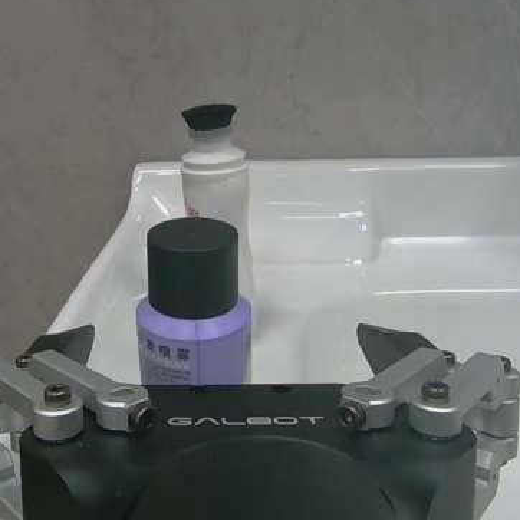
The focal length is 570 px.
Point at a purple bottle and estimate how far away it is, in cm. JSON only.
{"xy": [193, 313], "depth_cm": 19.0}
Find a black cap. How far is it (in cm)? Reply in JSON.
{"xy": [190, 249], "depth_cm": 18.8}
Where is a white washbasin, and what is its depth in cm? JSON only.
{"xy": [443, 249], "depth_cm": 47.3}
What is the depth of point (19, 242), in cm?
55.8
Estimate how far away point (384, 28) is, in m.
0.463
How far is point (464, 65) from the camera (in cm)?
46.6
